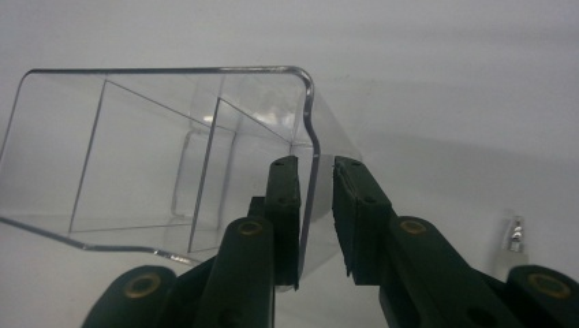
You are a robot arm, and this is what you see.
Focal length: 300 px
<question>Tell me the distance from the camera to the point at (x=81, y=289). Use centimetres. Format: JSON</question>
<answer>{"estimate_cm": 22.8}</answer>
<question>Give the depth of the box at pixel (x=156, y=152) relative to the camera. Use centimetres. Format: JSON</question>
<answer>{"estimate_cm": 21.8}</answer>
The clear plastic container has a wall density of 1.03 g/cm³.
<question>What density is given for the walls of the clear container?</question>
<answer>1.03 g/cm³</answer>
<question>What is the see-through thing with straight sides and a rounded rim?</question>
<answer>A clear plastic container</answer>
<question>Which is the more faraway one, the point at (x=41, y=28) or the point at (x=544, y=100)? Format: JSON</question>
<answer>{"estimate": "point at (x=41, y=28)"}</answer>
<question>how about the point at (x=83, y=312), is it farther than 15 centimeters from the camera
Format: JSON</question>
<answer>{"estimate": true}</answer>
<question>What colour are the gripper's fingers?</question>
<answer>The gripper's fingers look black, with a slight dark green tint.</answer>
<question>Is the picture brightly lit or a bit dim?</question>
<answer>A bit dim</answer>
